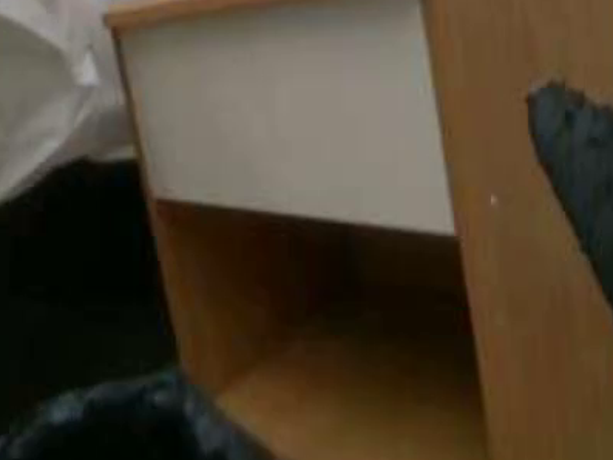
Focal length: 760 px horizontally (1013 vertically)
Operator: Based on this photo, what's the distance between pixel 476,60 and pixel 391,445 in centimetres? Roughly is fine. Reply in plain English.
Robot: The direct distance between pixel 476,60 and pixel 391,445 works out to 33 cm.
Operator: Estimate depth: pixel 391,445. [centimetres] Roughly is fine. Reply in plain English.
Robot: The camera depth at pixel 391,445 is 80 cm.
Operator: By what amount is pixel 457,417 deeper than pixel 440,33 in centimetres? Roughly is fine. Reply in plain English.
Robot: In this image, pixel 457,417 is behind pixel 440,33 by roughly 25 cm.
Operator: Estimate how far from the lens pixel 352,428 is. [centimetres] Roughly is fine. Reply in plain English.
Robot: The range from the camera to pixel 352,428 is 83 cm.
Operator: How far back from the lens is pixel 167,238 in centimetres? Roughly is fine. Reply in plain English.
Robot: The z-distance from the camera to pixel 167,238 is 85 cm.
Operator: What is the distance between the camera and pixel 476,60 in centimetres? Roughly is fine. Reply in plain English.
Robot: From the look of it, pixel 476,60 is 59 cm from the camera.
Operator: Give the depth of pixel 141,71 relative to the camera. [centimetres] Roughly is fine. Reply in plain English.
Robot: The camera is separated from pixel 141,71 by 77 cm.
